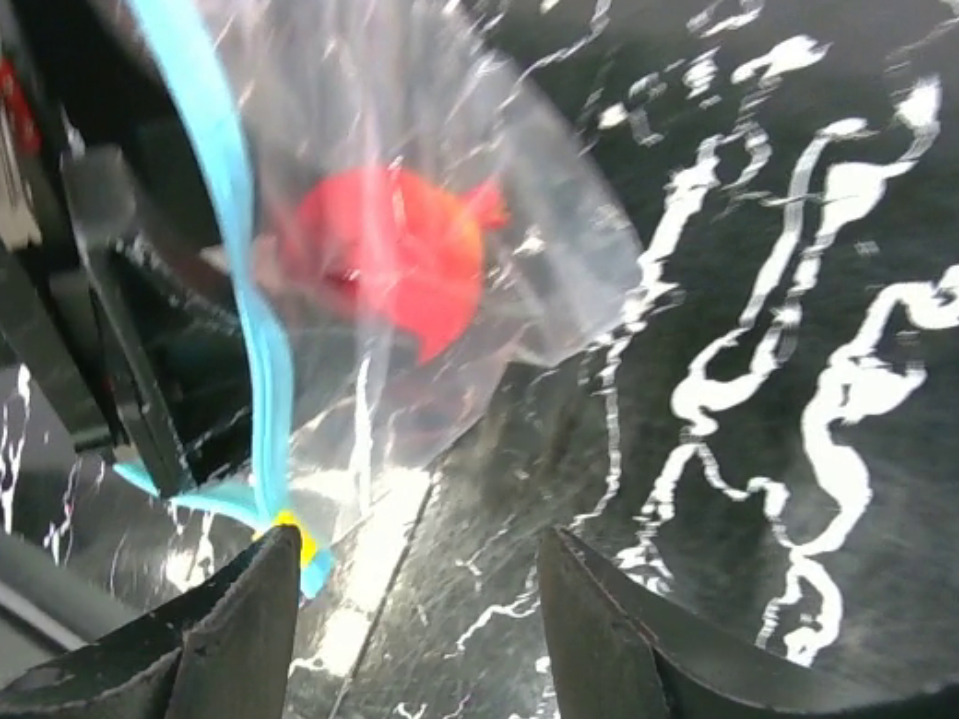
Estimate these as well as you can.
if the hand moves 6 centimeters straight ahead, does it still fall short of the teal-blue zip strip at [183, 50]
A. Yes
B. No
A.
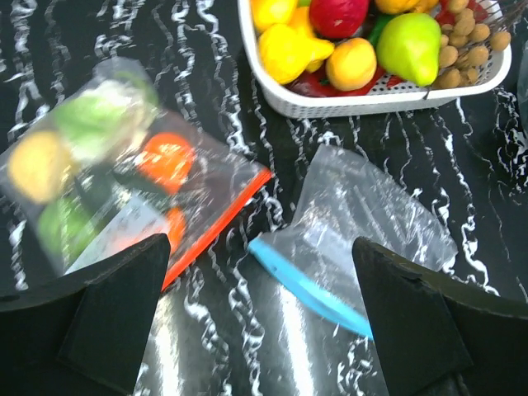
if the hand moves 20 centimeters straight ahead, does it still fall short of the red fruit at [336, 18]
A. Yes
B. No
A.
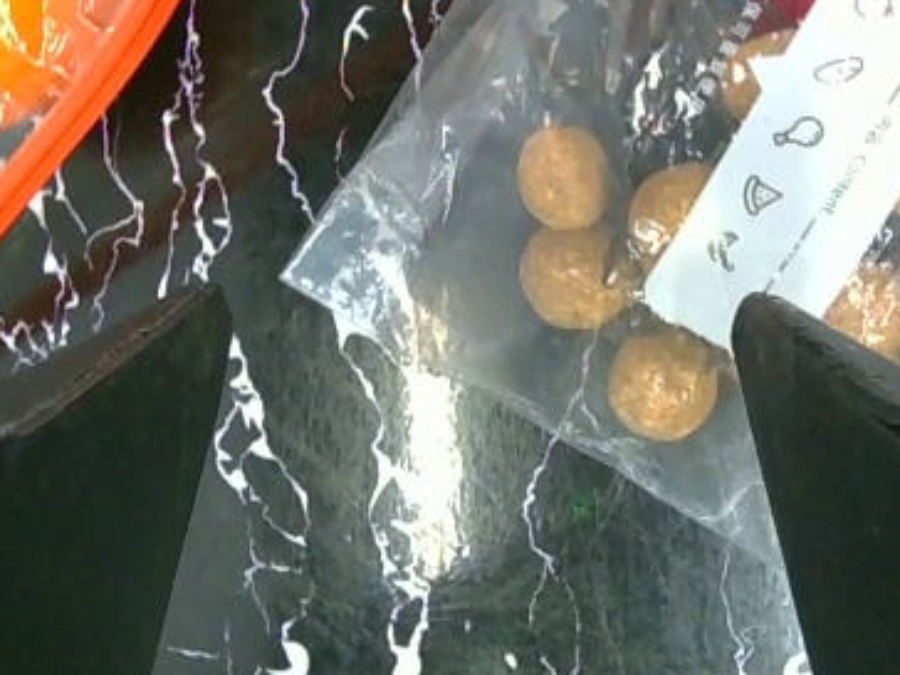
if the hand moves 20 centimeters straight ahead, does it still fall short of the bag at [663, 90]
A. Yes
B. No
B.
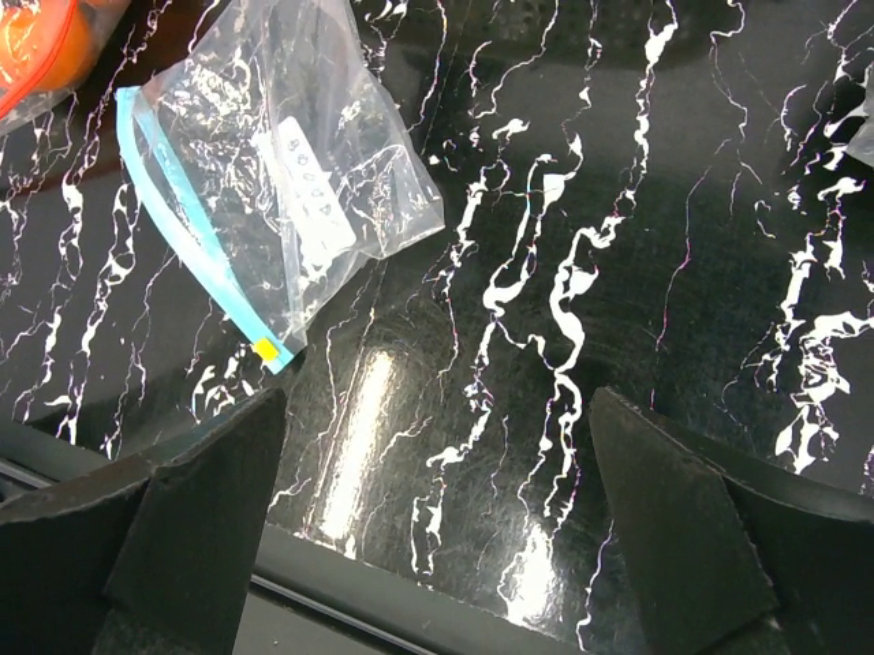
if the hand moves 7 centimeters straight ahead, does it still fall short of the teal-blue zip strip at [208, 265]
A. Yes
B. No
A.
